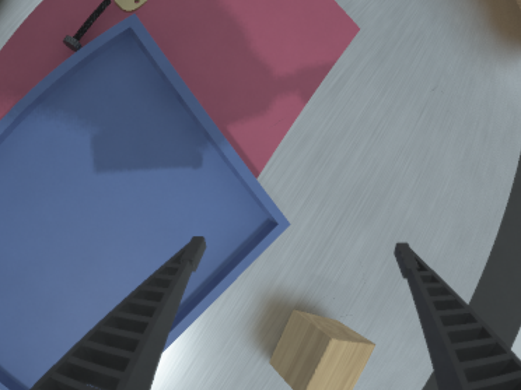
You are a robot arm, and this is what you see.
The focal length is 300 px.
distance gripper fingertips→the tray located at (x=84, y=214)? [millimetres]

~138 mm

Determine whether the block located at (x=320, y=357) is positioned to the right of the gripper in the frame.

yep

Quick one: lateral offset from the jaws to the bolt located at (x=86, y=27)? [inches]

left 5.4 in

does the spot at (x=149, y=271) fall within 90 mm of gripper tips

nope

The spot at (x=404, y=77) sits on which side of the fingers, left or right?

right

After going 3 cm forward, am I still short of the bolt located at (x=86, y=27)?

yep

